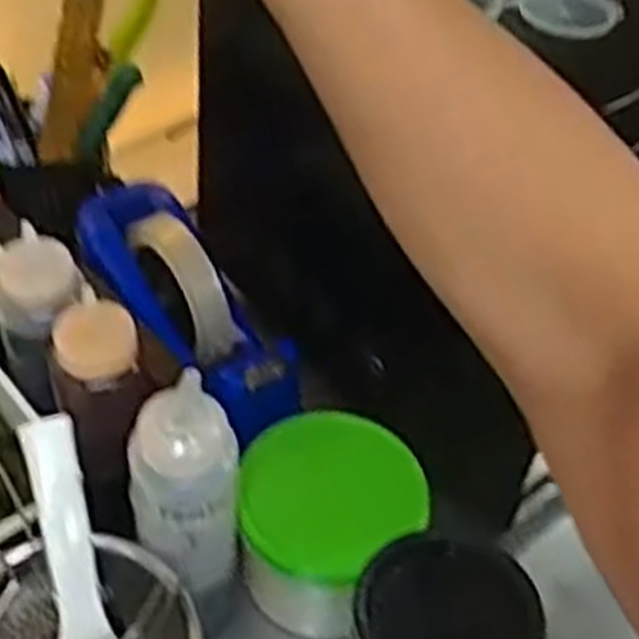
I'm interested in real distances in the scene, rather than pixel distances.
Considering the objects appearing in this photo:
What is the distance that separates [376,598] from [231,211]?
0.286 metres

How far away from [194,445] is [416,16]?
228 mm

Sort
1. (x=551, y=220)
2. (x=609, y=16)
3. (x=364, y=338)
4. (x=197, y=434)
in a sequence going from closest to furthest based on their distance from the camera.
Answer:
(x=551, y=220), (x=197, y=434), (x=609, y=16), (x=364, y=338)

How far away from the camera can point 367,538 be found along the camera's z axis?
557 millimetres

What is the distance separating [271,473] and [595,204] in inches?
11.87

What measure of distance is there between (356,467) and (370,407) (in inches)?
2.85

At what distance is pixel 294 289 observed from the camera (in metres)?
0.649

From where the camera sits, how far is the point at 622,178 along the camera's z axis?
31.0 centimetres

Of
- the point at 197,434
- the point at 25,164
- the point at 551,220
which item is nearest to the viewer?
the point at 551,220

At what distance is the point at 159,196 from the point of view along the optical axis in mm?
658

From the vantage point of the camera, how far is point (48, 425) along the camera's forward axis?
510 millimetres

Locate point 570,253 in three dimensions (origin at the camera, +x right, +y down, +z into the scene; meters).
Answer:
(0.073, -0.020, 0.305)

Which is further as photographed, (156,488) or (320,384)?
(320,384)

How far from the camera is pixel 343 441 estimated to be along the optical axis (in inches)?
22.16

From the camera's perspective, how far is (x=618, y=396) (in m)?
0.296

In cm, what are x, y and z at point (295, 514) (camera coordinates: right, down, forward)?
(-1.3, 10.4, 56.0)

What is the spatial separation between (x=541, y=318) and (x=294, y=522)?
281 mm

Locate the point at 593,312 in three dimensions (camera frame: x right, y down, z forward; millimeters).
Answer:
(79, -2, 302)

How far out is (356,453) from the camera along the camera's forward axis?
22.08 inches

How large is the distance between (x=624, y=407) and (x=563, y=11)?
0.313 m

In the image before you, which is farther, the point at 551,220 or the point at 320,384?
the point at 320,384

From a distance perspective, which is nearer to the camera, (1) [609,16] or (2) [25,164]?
(1) [609,16]

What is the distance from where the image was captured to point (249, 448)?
1.855 feet
